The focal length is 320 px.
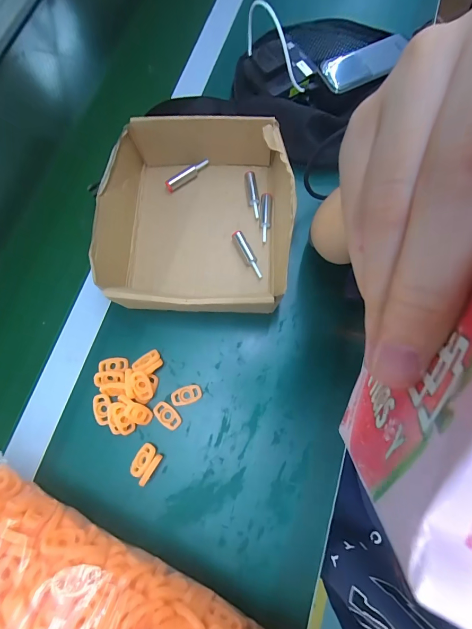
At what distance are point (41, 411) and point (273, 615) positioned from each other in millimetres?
307

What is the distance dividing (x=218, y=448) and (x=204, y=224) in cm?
26.9

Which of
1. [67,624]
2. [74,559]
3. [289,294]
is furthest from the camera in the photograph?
[289,294]

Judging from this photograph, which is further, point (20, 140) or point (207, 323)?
point (20, 140)

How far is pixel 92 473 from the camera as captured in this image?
322 mm

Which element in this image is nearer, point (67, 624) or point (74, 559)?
point (67, 624)

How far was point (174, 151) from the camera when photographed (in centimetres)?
39.5

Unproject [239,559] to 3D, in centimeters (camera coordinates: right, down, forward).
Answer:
(0.4, 23.3, 30.0)

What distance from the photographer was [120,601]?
23.5 centimetres

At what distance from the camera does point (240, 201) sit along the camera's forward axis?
40.6 centimetres

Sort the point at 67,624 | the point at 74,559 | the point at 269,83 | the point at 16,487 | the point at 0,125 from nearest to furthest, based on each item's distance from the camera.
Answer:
the point at 67,624, the point at 74,559, the point at 16,487, the point at 269,83, the point at 0,125

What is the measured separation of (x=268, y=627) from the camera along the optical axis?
0.894 feet

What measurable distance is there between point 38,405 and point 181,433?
17.0 centimetres

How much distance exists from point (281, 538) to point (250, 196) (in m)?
0.377

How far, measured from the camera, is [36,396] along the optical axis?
36.6cm

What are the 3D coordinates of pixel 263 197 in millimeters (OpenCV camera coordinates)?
(34, -146, 393)

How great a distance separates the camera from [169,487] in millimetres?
322

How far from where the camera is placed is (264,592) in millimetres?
288

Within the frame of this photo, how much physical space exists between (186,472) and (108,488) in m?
0.079

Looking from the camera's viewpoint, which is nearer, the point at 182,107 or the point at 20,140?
the point at 182,107

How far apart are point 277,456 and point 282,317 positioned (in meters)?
0.150

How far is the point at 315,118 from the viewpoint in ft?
1.272

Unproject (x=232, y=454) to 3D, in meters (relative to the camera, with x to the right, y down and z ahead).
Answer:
(-0.004, 0.146, 0.330)
